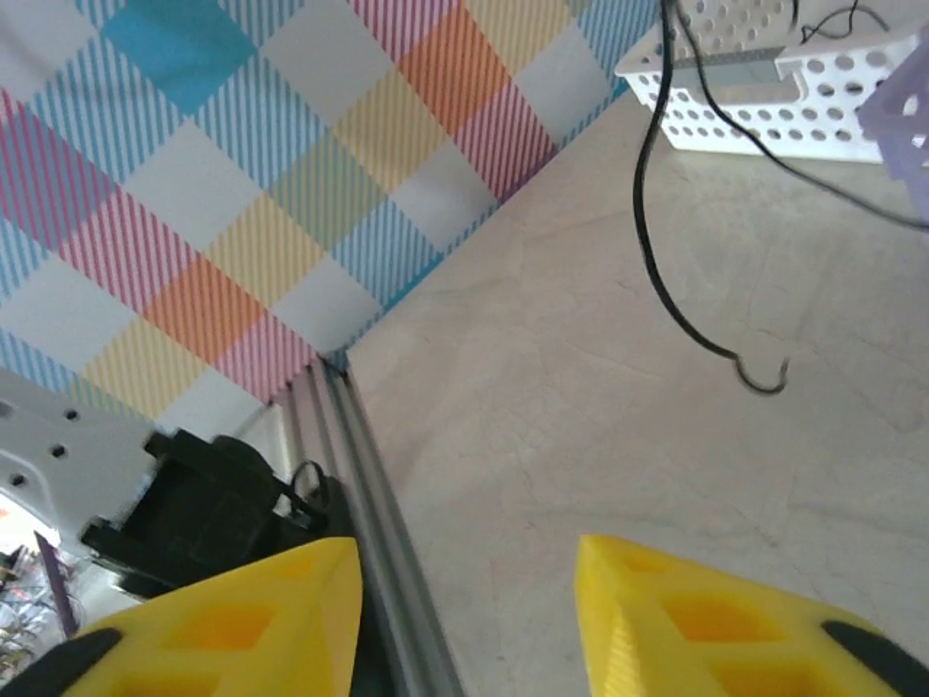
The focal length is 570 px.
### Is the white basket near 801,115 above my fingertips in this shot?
yes

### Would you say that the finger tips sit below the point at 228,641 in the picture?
no

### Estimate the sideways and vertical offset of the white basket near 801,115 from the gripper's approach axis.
19.1 cm to the right, 5.1 cm up

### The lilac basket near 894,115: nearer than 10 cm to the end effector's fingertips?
no

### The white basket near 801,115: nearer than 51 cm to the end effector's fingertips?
yes

